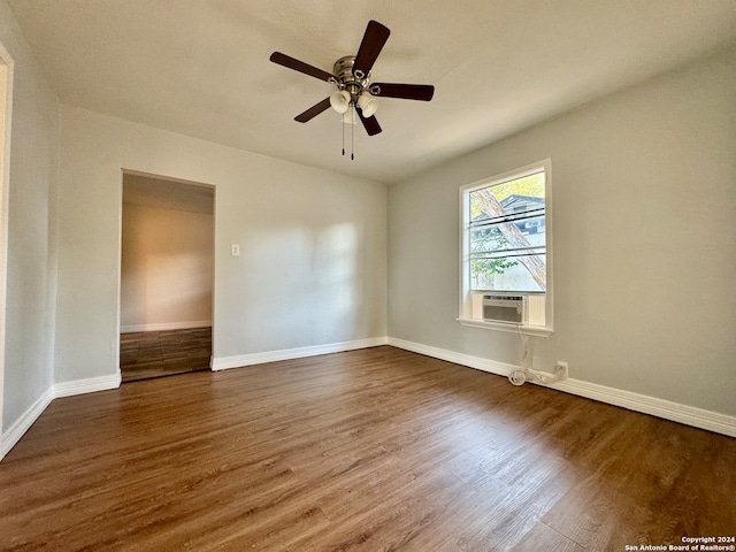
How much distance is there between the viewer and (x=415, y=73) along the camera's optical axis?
83.4 inches

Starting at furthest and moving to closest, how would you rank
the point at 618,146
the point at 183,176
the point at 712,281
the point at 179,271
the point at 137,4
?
the point at 179,271, the point at 183,176, the point at 618,146, the point at 712,281, the point at 137,4

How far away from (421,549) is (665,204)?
2.72m

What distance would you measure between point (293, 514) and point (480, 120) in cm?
324

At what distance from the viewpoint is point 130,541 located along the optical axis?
1.09 metres

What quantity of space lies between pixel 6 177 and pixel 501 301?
3.84 meters

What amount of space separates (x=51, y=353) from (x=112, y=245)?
3.33 feet

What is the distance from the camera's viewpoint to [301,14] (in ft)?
5.41

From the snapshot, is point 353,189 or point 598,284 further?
point 353,189

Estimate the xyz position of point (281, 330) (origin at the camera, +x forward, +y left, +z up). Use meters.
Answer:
(3.66, 1.10, -0.69)

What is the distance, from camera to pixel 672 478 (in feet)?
4.74

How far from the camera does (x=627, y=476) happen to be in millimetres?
1471

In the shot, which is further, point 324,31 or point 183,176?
point 183,176

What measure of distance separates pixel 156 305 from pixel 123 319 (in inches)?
22.5

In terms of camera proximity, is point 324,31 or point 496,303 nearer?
point 324,31

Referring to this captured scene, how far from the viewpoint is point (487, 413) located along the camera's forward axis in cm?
219

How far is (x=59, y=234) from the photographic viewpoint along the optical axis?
250 cm

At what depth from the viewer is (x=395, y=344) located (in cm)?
452

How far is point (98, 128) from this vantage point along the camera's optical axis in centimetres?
266

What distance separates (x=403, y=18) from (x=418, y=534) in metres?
2.57

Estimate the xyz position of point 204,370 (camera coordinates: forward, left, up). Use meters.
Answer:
(3.19, 1.81, -1.05)

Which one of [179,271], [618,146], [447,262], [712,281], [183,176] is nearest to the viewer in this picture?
[712,281]

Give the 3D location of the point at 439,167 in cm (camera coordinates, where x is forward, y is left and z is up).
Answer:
(386, -96, 146)
